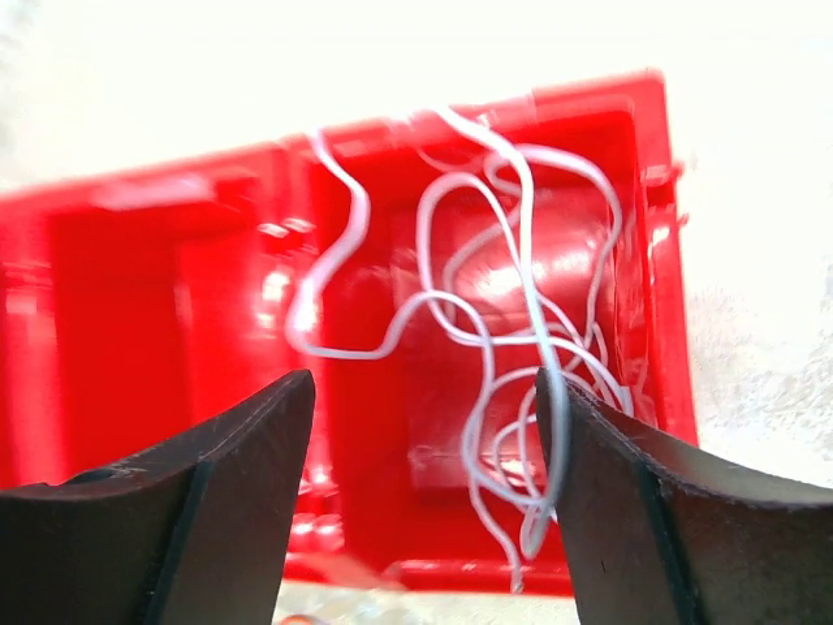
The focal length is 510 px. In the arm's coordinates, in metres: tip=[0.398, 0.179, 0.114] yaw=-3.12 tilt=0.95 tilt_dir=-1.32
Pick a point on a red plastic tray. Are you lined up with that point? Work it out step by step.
Red plastic tray: pixel (149, 280)
Where the gripper would land if it went straight down: (482, 367)
Error right in the picture ≈ -0.162 m
Error up in the picture ≈ 0.042 m
Picture right, in the arm's axes = (cos(yaw), sin(yaw)) = (cos(-3.12), sin(-3.12)) = (-1.000, -0.022)
Picture up, in the arm's axes = (-sin(yaw), cos(yaw)) = (0.022, -1.000)
Move = error right · picture right + error up · picture up = -0.162 · (-1.000, -0.022) + 0.042 · (0.022, -1.000) = (0.163, -0.038) m
Goal = tip + move = (0.398, 0.179) + (0.163, -0.038) = (0.561, 0.141) m
Distance to move = √(0.163² + (-0.038)²) = 0.167 m
Lined up (within 0.02 m)? 0.167 ≥ 0.02, so no
